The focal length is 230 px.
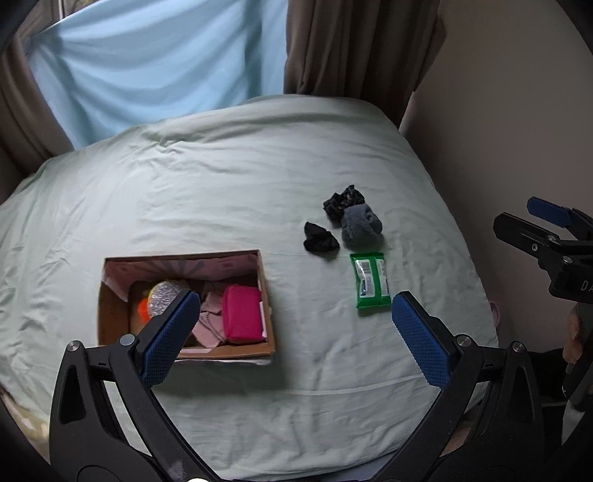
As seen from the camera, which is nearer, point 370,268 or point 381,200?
point 370,268

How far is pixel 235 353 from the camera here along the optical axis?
0.884 feet

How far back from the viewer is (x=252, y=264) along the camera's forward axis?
381 mm

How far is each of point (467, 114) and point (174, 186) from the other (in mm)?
897

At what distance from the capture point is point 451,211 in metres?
0.68

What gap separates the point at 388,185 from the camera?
0.56 metres

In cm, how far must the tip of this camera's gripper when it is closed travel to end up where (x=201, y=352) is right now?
24.3

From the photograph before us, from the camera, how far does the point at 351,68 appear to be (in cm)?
67.8

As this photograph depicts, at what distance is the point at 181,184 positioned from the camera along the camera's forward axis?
0.52 metres

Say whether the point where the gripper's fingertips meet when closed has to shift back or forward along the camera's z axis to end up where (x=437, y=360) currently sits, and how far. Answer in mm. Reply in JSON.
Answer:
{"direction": "back", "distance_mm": 68}

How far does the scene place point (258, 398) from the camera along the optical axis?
301mm

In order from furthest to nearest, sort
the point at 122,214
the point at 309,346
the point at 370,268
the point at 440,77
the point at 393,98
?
the point at 393,98 → the point at 440,77 → the point at 122,214 → the point at 370,268 → the point at 309,346

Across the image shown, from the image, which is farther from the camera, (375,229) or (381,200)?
(381,200)

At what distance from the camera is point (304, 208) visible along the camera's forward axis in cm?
50.3

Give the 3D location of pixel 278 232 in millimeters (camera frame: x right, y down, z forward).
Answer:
(-33, 4, 469)

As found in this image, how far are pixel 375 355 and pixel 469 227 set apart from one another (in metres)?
0.56

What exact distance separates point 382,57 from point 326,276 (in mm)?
821

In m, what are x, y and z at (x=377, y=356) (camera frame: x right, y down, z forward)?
(0.147, 0.225, 0.344)

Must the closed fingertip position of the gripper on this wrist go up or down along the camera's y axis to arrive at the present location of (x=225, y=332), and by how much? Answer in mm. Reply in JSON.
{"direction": "down", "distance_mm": 128}

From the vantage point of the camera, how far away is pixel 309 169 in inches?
22.21

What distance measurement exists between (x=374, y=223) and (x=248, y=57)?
32.00 inches

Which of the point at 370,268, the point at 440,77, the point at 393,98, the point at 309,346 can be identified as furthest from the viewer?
the point at 393,98

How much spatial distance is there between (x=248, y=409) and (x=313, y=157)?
59.0 centimetres

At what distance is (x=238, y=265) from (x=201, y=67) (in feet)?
2.70

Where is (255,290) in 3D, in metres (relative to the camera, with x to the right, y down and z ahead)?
(-0.066, 0.100, 0.369)

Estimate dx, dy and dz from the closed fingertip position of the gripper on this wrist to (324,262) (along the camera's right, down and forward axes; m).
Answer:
(0.058, 0.028, 0.310)

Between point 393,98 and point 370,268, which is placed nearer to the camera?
point 370,268
